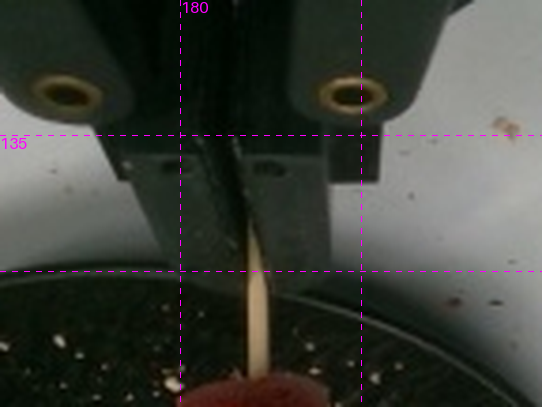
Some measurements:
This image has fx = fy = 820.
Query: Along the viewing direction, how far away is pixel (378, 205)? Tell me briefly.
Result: The depth of pixel (378, 205) is 17.2 cm.
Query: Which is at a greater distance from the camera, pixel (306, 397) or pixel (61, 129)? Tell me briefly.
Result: Ranking pixel (306, 397) and pixel (61, 129) by depth, the farther comes out as pixel (61, 129).
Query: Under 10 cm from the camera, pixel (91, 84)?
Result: yes
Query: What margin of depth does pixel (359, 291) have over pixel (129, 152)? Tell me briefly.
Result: Depth-wise, pixel (359, 291) exceeds pixel (129, 152) by 10.8 cm.
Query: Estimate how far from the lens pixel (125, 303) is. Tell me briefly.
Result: Pixel (125, 303) lies at roughly 17.3 cm from the camera.
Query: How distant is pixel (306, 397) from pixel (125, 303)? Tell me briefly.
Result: Between pixel (125, 303) and pixel (306, 397), the distance is 8.5 cm.
